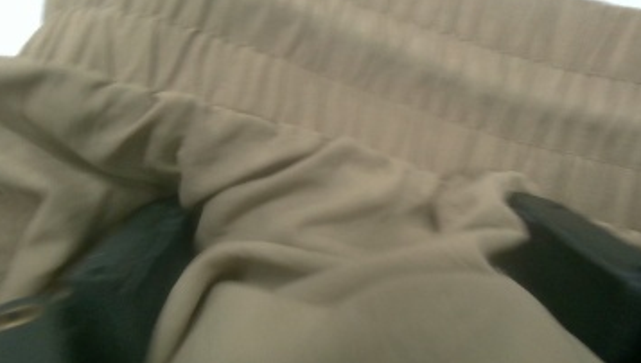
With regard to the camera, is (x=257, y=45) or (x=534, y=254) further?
(x=257, y=45)

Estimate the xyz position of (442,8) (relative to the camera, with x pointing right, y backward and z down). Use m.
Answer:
(0.048, -0.156, -0.068)

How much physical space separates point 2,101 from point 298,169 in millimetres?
76

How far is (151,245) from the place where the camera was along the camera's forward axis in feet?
0.255

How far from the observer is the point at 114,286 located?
0.065 metres

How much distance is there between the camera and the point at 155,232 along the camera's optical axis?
0.083 metres

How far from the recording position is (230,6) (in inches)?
5.17

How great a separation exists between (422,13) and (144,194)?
12.2 cm

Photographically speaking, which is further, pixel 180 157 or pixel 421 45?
pixel 421 45

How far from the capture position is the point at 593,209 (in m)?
0.131

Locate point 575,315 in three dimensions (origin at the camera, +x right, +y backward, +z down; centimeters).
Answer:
(4.8, -7.3, 2.5)

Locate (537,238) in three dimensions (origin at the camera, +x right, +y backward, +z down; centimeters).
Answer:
(4.7, -8.5, 1.2)

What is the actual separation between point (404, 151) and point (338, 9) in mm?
61

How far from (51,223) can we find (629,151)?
176 millimetres

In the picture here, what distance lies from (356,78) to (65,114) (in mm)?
88

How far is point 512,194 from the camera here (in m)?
0.102

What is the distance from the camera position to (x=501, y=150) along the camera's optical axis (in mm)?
133

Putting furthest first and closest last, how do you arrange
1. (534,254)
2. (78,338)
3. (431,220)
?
(431,220), (534,254), (78,338)

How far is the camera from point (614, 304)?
0.217ft

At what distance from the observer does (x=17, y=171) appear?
92 millimetres

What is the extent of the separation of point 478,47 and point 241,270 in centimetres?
12.4

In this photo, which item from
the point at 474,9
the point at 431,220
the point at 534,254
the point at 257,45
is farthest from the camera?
the point at 474,9

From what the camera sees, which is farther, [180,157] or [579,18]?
[579,18]
